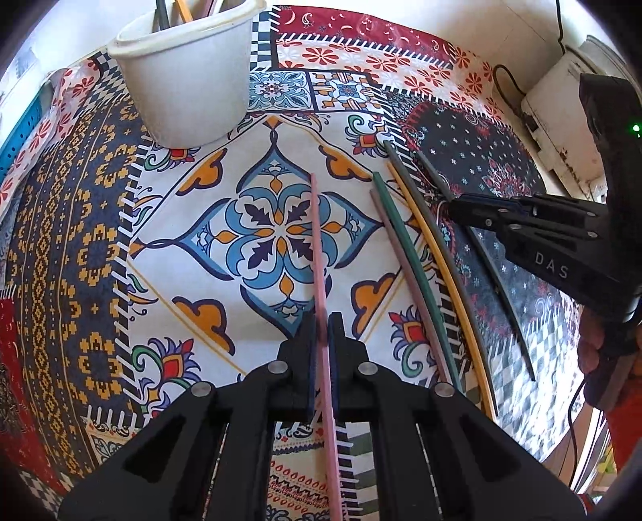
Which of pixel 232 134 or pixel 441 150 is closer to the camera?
pixel 232 134

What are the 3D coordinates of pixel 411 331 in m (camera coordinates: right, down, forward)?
(0.054, 0.044, 0.138)

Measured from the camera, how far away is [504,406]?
0.13m

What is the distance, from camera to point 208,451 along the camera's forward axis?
0.158 feet

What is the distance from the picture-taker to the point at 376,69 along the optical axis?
0.21 metres

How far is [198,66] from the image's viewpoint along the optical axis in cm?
8.6

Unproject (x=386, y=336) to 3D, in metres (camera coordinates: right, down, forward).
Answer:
(0.037, 0.046, 0.135)

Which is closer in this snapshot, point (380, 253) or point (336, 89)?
point (380, 253)

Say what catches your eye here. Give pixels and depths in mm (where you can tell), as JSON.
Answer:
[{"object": "pink stick", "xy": [317, 241], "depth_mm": 141}, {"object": "busy patterned cloth", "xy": [80, 241]}, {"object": "cup", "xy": [189, 76], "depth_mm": 89}]

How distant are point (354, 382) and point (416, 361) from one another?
0.256ft

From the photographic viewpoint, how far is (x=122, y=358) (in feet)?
0.33

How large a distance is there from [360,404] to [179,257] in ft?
0.39

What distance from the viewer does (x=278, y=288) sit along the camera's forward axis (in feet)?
0.43

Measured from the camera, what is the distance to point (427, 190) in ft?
0.56

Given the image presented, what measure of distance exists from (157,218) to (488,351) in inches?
9.73

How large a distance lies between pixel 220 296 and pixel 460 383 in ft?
0.54

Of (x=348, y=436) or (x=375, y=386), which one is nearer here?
(x=375, y=386)

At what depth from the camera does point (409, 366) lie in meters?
0.13
